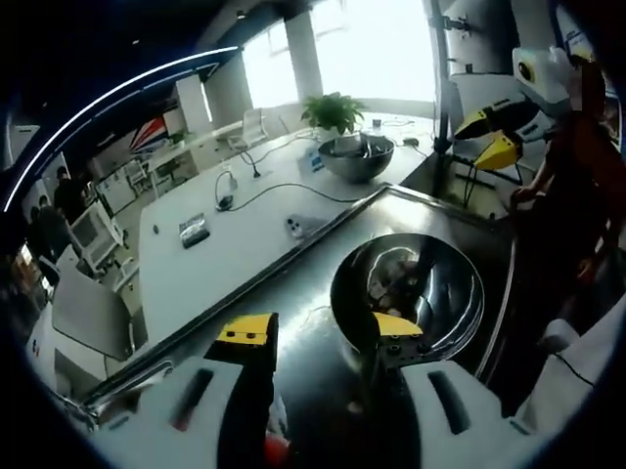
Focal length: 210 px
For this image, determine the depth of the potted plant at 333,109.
It's roughly 98.2 cm from the lens.

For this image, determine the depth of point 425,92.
It's roughly 188.4 cm from the lens.

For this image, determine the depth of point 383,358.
It's roughly 6.5 cm from the lens.

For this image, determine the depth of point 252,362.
It's roughly 6.2 cm from the lens.

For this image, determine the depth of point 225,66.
It's roughly 388.2 cm from the lens.

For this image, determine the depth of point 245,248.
It's roughly 53.3 cm from the lens.

